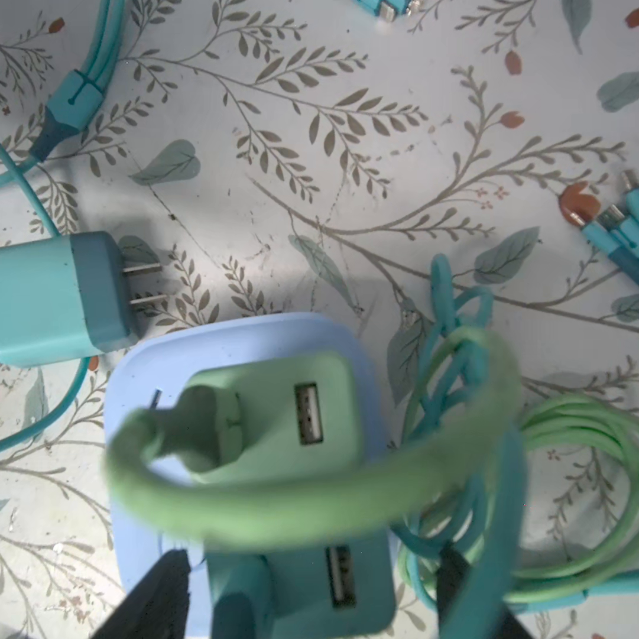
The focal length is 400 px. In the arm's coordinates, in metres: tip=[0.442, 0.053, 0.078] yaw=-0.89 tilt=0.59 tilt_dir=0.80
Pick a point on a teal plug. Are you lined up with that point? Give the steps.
Teal plug: at (318, 593)
Going straight down, the gripper lands at: (308, 572)
Gap right in the picture: about 0.004 m
Gap up in the picture: about 0.000 m
Picture right, in the arm's axes = (cos(yaw), sin(yaw)) = (cos(-0.89), sin(-0.89)) = (0.629, -0.777)
Picture up, in the arm's axes = (-sin(yaw), cos(yaw)) = (0.777, 0.629)
Move = gap right * picture right + gap up * picture up = 0.004 * (0.629, -0.777) + 0.000 * (0.777, 0.629) = (0.003, -0.003) m
New position = tip + move = (0.442, 0.053) + (0.003, -0.003) = (0.445, 0.050) m
Distance to move = sqrt(0.003^2 + (-0.003)^2) = 0.004 m
Lined up (within 0.02 m)? 0.004 < 0.02, so yes
